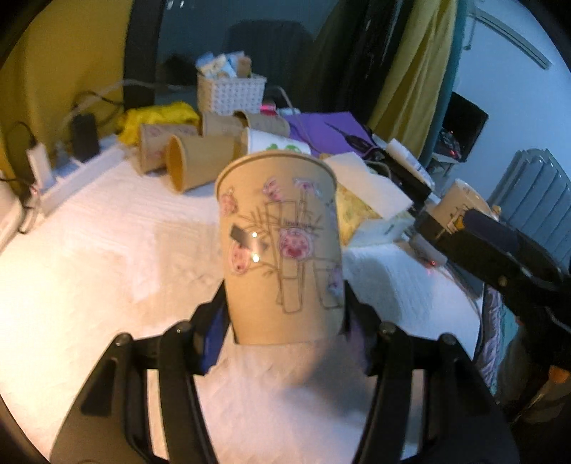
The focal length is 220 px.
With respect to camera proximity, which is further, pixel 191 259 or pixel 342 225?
pixel 342 225

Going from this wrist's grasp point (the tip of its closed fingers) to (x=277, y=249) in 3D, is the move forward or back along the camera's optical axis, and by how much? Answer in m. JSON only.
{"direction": "back", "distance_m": 0.040}

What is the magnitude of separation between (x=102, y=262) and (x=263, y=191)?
18.4 cm

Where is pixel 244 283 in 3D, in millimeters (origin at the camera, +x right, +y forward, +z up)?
(-17, 92, -22)

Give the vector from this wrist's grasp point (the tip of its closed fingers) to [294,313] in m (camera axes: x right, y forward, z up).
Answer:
(0.005, -0.046, 0.002)

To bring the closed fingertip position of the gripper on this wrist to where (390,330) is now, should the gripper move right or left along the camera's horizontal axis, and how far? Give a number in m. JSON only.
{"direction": "right", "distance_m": 0.042}

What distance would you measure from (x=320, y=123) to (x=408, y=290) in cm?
34.7

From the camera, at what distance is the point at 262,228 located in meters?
0.092

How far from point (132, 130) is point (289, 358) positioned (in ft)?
1.151

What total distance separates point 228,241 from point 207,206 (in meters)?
0.151

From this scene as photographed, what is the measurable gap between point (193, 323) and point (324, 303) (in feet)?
0.181

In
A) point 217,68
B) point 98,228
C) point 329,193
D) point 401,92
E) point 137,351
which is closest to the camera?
point 137,351

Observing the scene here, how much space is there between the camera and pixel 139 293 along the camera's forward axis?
0.151m

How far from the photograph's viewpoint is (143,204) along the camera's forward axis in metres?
0.217

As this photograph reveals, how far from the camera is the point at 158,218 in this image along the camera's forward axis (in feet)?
0.686

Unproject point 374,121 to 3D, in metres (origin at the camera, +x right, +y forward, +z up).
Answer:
(0.395, 0.799, 0.478)

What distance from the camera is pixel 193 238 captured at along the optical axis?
0.203 m

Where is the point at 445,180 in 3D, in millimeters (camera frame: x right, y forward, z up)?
(1141, 1196, 367)

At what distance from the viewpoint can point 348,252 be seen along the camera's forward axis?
0.762 ft

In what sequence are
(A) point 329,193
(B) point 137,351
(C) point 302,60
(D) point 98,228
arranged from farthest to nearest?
(C) point 302,60 → (D) point 98,228 → (A) point 329,193 → (B) point 137,351

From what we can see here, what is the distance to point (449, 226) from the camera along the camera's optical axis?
0.955 feet

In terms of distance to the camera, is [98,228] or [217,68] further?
[217,68]

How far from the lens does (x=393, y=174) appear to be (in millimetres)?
339

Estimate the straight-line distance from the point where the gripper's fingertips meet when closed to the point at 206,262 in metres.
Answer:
0.091

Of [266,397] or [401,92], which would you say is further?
[401,92]

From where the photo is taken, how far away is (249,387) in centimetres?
12.5

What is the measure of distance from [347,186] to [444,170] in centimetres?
141.2
